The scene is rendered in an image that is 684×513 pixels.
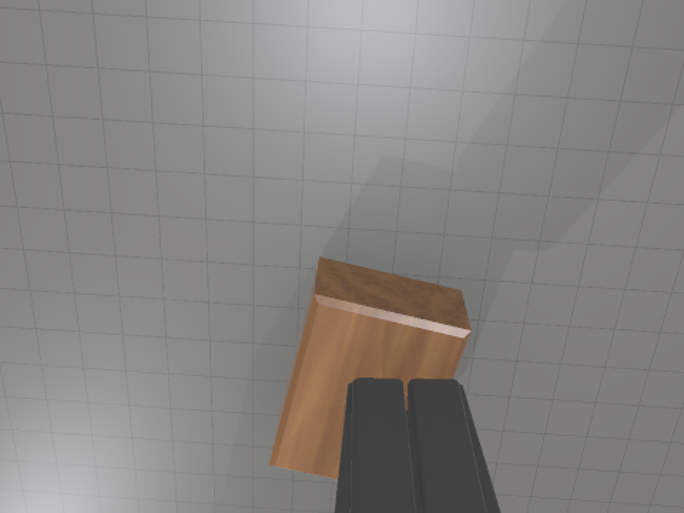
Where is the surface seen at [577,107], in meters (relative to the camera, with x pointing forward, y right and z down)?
(0.143, 0.048, -0.030)

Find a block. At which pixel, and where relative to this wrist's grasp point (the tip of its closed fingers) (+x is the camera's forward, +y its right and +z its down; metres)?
(361, 342), offset (0.003, -0.008, -0.016)

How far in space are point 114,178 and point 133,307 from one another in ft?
0.105

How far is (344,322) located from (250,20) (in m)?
0.062

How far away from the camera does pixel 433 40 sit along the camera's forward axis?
0.138 m

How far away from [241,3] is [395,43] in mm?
31

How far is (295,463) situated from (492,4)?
0.105 m

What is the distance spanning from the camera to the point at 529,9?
135 millimetres

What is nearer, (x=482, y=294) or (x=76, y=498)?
(x=482, y=294)

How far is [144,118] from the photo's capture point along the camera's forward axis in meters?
0.147

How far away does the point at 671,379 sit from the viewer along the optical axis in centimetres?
17.0

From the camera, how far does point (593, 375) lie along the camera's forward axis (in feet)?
0.559

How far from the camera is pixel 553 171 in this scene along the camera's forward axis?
0.149 metres

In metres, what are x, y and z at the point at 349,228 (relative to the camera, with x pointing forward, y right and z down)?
(0.156, 0.002, -0.006)

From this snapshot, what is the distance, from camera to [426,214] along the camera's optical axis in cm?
15.4

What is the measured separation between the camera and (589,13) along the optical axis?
0.135 meters

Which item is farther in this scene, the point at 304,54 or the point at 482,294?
the point at 482,294

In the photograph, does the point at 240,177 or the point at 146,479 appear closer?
the point at 240,177
